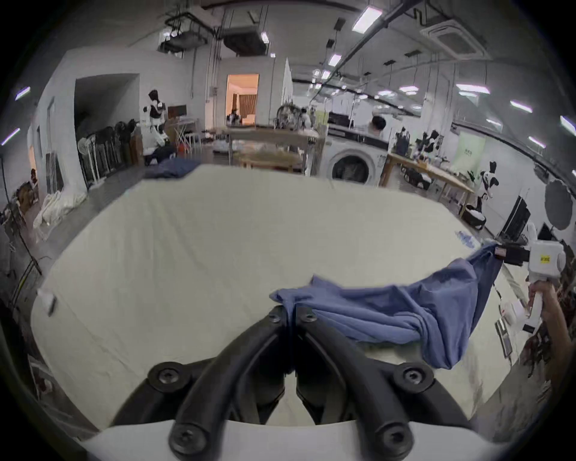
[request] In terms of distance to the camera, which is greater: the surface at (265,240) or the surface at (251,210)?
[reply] the surface at (251,210)
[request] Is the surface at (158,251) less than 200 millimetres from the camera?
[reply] no
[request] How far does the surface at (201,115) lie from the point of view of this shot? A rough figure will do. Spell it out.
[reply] four thousand three hundred fifty-six millimetres
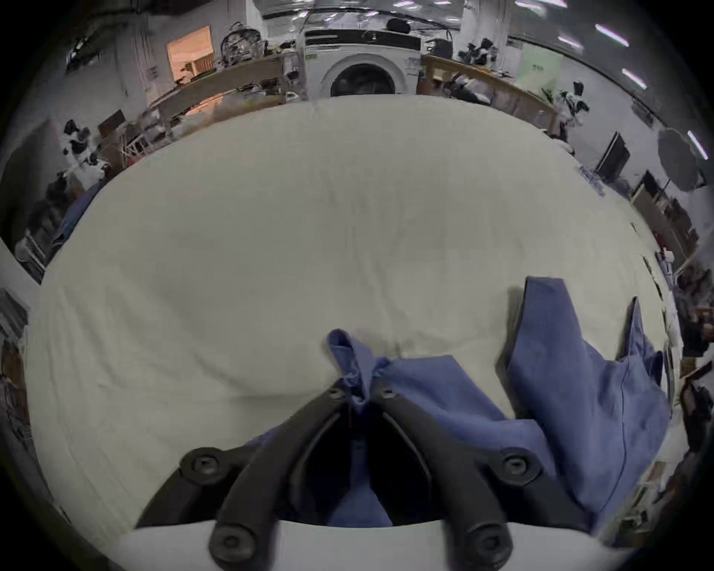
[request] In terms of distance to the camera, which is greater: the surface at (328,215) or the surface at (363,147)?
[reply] the surface at (363,147)
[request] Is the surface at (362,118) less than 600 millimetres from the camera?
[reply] yes
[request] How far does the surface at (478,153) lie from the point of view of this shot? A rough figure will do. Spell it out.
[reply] two hundred fifty-one millimetres
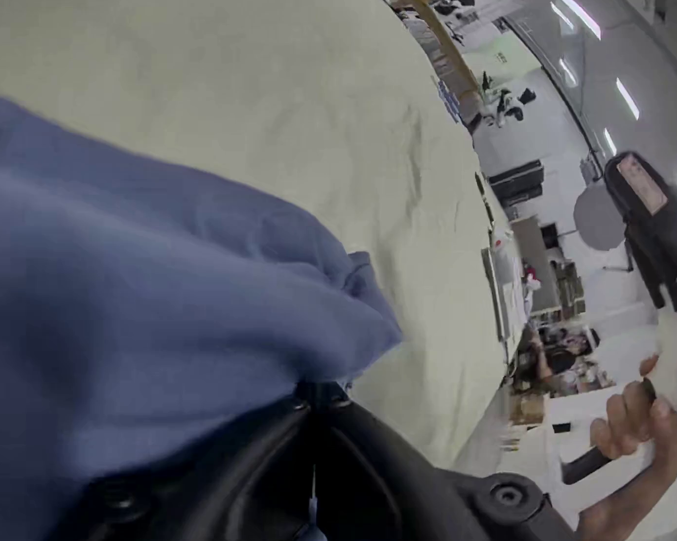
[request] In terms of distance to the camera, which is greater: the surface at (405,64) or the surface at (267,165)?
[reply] the surface at (405,64)
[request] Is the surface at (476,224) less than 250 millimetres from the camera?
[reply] no
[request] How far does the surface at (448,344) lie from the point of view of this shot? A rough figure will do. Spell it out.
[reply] two hundred forty-six millimetres
